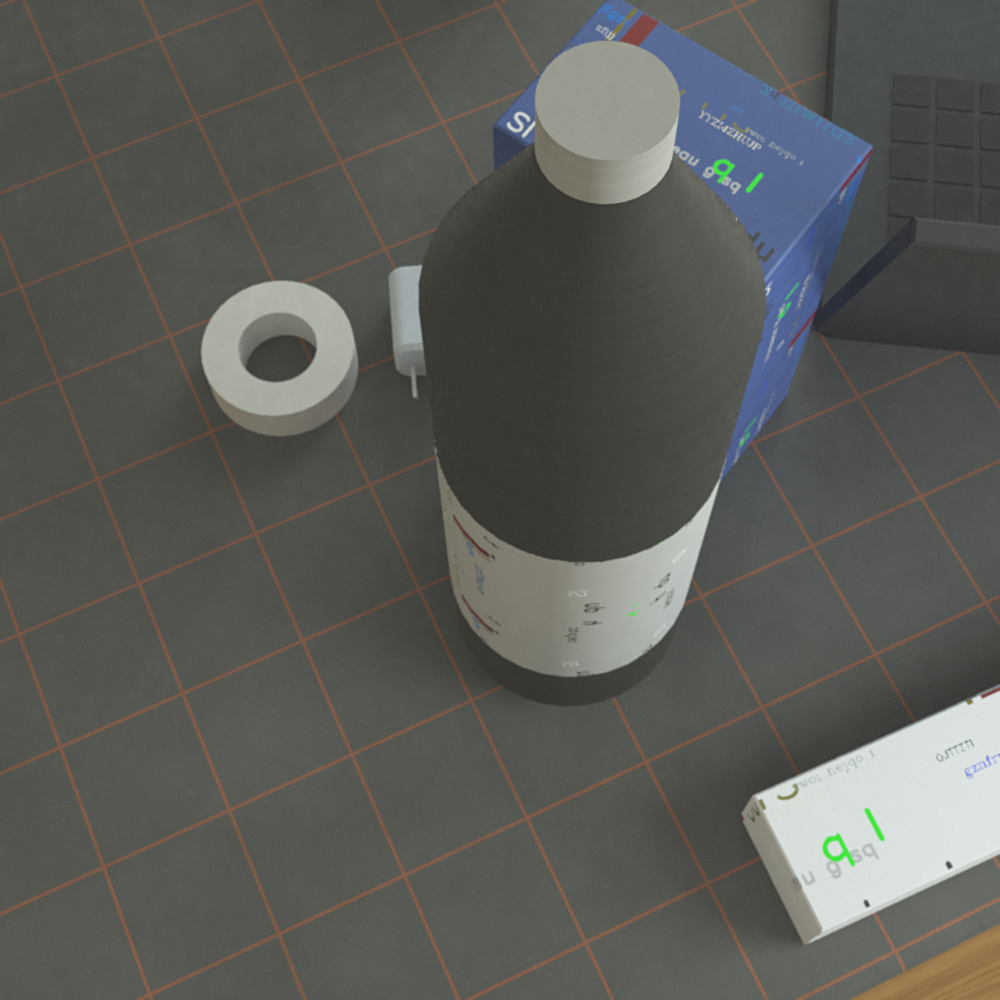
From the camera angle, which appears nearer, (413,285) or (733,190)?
(733,190)

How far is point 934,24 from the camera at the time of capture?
0.702 m

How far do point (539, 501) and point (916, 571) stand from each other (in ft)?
0.826

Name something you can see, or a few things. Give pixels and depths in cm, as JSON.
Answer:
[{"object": "bottle", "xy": [585, 380], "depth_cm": 36.9}]

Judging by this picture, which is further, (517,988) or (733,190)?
(517,988)

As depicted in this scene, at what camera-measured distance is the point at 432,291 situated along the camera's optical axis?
1.282ft

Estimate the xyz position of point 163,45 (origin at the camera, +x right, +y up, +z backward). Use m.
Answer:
(-0.153, 0.207, -0.718)

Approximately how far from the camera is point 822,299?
0.649 m

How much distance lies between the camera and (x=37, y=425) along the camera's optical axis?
644 millimetres

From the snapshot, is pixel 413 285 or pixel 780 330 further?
pixel 413 285

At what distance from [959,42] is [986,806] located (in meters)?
0.347

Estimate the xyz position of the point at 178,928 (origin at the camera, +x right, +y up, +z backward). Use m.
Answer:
(-0.115, -0.154, -0.566)

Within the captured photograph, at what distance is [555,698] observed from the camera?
58.7cm

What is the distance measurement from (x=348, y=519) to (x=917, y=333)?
236mm

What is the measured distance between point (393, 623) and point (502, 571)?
0.456 feet

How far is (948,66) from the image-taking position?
2.275ft

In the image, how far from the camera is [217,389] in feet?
2.062

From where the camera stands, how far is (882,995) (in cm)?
123.6
